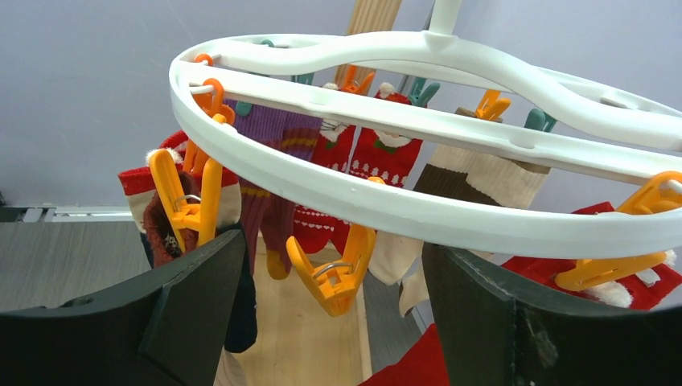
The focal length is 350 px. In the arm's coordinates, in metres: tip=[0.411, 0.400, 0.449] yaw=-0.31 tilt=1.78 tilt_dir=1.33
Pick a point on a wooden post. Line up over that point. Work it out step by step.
Wooden post: pixel (367, 15)
Going straight down, the gripper lands: below the picture
Offset right in the picture ≈ 0.026 m
Offset up in the picture ≈ 0.316 m
Picture right, in the arm's axes = (cos(yaw), sin(yaw)) = (cos(-0.31), sin(-0.31)) = (0.952, -0.305)
Picture up, in the arm's axes = (-sin(yaw), cos(yaw)) = (0.305, 0.952)
Move = offset right × picture right + offset up × picture up = 0.026 × (0.952, -0.305) + 0.316 × (0.305, 0.952) = (0.121, 0.293) m
Target = tip + move = (0.411, 0.400) + (0.121, 0.293) = (0.532, 0.693) m
Length of the move = √(0.121² + 0.293²) = 0.317 m
Lined up already (within 0.02 m)? 0.317 ≥ 0.02, so no
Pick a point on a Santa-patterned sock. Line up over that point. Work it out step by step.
Santa-patterned sock: pixel (314, 223)
Going straight down, the gripper lands: below the picture
Offset right in the picture ≈ 0.045 m
Offset up in the picture ≈ 0.264 m
Picture right, in the arm's axes = (cos(yaw), sin(yaw)) = (cos(-0.31), sin(-0.31)) = (0.952, -0.305)
Picture up, in the arm's axes = (-sin(yaw), cos(yaw)) = (0.305, 0.952)
Move = offset right × picture right + offset up × picture up = 0.045 × (0.952, -0.305) + 0.264 × (0.305, 0.952) = (0.123, 0.238) m
Target = tip + move = (0.411, 0.400) + (0.123, 0.238) = (0.534, 0.638) m
Length of the move = √(0.123² + 0.238²) = 0.268 m
Lined up already (within 0.02 m)? 0.268 ≥ 0.02, so no
